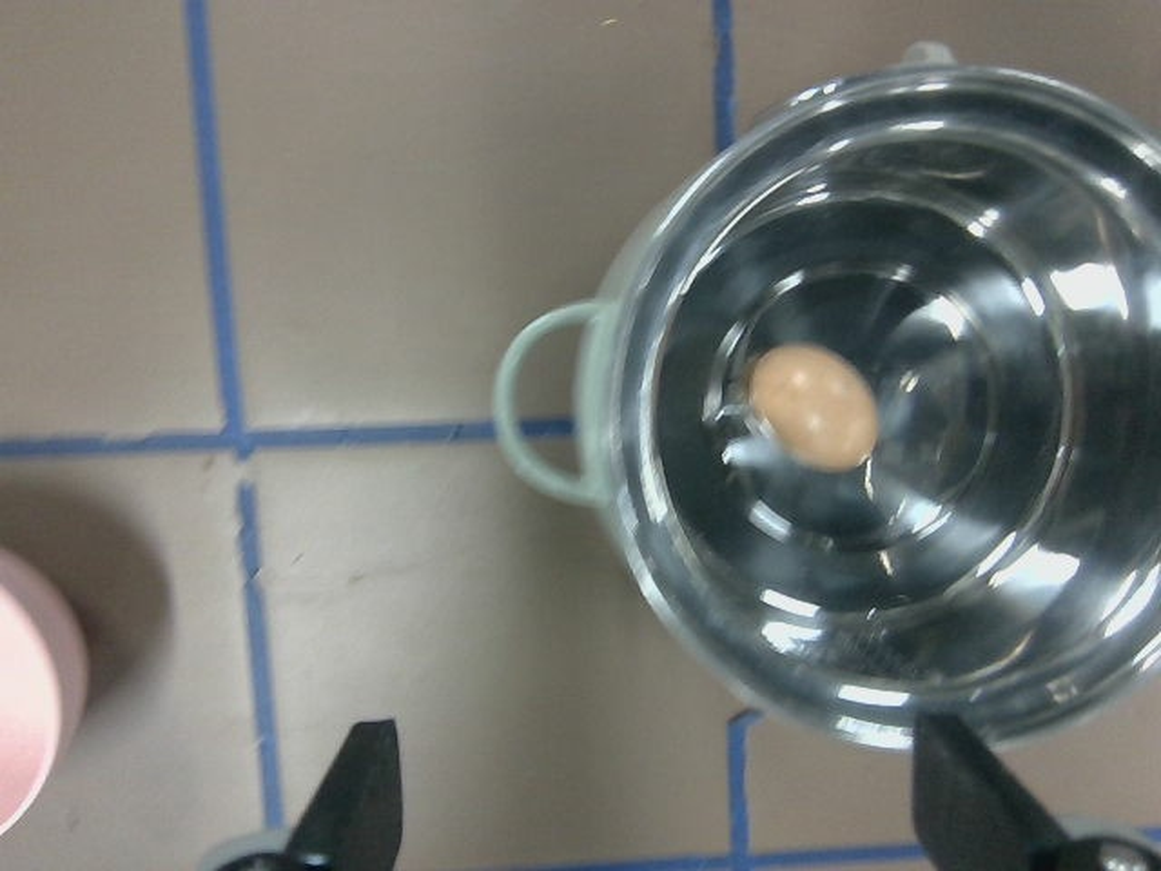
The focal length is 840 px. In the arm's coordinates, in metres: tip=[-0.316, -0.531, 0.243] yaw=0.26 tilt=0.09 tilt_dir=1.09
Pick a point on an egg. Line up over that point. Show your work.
Egg: pixel (811, 398)
Spot straight below the gripper: (584, 528)
Gap right in the picture ≈ 0.089 m
Gap up in the picture ≈ 0.063 m
Picture right, in the arm's axes = (cos(yaw), sin(yaw)) = (cos(0.26), sin(0.26)) = (0.966, 0.257)
Picture up, in the arm's axes = (-sin(yaw), cos(yaw)) = (-0.257, 0.966)
Move = gap right · picture right + gap up · picture up = 0.089 · (0.966, 0.257) + 0.063 · (-0.257, 0.966) = (0.070, 0.084) m
Goal = tip + move = (-0.316, -0.531) + (0.070, 0.084) = (-0.246, -0.447) m
Length of the move = √(0.070² + 0.084²) = 0.109 m
Lined up to begin with (within 0.02 m)? 0.109 ≥ 0.02, so no
